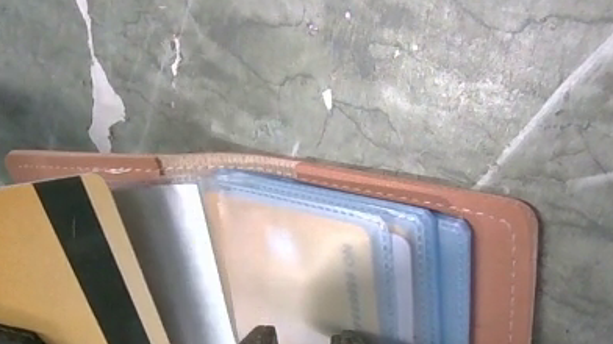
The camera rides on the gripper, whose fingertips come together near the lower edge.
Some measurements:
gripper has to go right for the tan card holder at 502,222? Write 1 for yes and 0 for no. 1
